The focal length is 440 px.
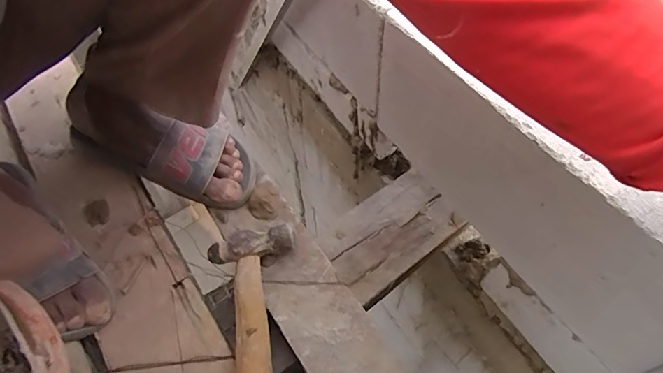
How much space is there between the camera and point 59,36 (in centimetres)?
43.7

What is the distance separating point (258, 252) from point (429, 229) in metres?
0.252

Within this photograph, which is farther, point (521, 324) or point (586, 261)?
point (521, 324)

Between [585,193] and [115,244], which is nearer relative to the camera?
[585,193]

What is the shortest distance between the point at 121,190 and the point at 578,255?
21.78 inches

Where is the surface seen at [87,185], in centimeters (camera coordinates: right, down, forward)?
(-33.4, -0.1, 61.0)

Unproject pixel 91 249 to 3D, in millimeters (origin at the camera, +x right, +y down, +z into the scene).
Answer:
(-300, 78, 557)

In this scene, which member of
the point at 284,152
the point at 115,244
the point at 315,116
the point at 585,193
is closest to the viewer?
the point at 585,193

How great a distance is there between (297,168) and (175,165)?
0.713 meters

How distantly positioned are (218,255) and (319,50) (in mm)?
395

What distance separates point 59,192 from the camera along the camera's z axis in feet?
1.991

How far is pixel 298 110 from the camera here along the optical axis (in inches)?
39.94

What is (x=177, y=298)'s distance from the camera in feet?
1.713

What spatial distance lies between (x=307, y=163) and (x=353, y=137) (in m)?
0.410

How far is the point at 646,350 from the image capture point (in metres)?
0.415

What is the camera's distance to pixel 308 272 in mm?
551

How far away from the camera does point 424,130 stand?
1.845 feet

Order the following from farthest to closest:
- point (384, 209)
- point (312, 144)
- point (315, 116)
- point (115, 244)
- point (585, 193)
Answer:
point (312, 144)
point (315, 116)
point (384, 209)
point (115, 244)
point (585, 193)

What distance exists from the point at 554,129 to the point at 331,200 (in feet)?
2.812

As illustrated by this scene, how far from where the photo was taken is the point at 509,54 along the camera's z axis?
0.793 feet

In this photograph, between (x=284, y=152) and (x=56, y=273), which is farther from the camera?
(x=284, y=152)

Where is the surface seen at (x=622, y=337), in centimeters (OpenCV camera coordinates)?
(28.4, 14.8, 43.3)

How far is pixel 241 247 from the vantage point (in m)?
0.532
